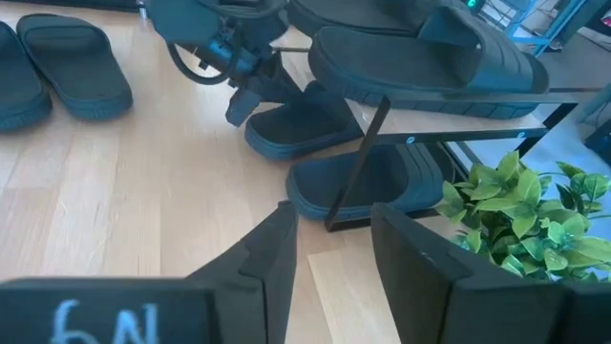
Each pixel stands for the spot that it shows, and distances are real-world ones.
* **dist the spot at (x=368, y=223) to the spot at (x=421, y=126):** 14.5 centimeters
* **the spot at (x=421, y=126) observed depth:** 26.4 centimeters
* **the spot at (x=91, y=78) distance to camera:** 39.5 centimeters
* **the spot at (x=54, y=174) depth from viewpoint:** 32.0 centimeters
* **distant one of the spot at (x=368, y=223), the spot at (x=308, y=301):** the spot at (x=368, y=223)
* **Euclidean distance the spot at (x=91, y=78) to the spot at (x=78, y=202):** 18.1 centimeters
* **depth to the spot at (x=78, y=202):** 30.6 centimeters
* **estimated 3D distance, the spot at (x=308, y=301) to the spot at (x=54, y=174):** 29.1 centimeters
